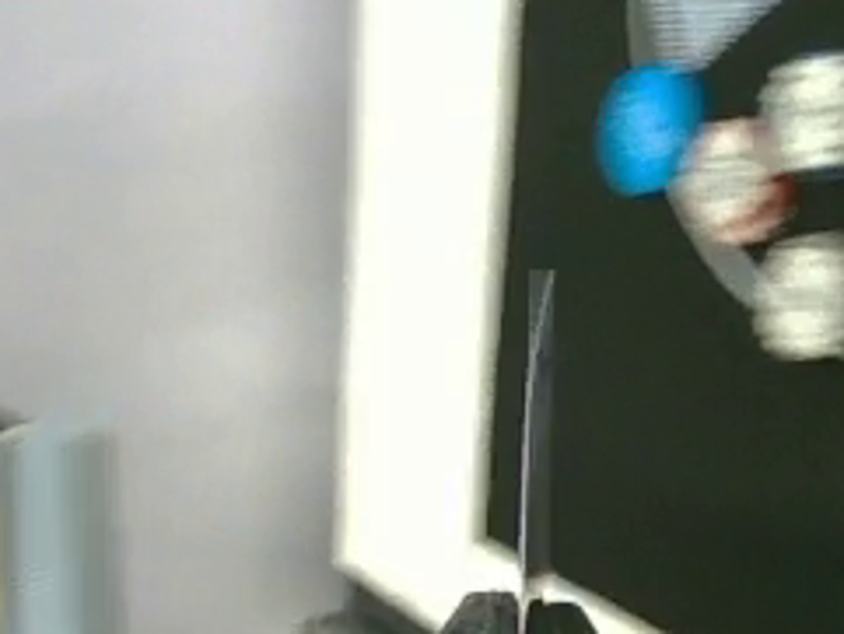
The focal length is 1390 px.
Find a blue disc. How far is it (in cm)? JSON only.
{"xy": [653, 110], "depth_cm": 53.9}
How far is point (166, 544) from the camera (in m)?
0.826
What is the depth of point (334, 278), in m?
0.847
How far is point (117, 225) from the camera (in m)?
0.774
